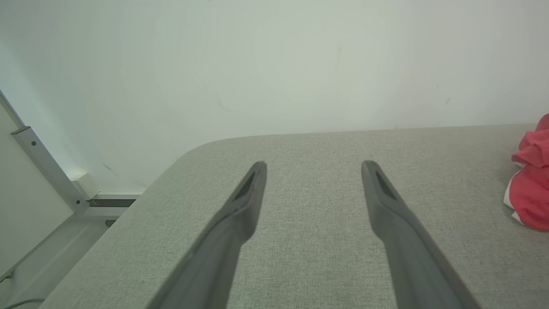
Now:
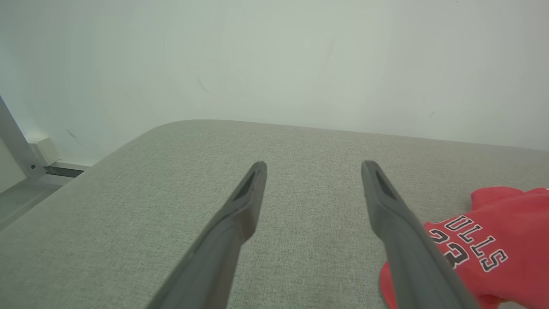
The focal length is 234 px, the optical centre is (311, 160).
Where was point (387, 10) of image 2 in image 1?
[390, 6]
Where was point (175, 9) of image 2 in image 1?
[187, 38]
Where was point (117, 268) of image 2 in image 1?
hidden
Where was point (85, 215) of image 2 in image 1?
[148, 245]
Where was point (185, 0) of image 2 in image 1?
[196, 28]
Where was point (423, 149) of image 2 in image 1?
[445, 140]
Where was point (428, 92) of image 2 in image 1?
[442, 79]
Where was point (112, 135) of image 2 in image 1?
[144, 162]
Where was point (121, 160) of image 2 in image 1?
[166, 189]
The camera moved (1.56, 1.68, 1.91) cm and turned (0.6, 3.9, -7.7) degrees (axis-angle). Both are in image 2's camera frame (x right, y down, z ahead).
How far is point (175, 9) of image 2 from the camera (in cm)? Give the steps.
In image 1: (187, 38)
Lens distortion: too large to triangulate
Depth by eye ≈ 51.1 cm
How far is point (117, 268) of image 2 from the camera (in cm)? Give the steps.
In image 1: hidden, so can't triangulate
Depth by eye ≈ 18.9 cm
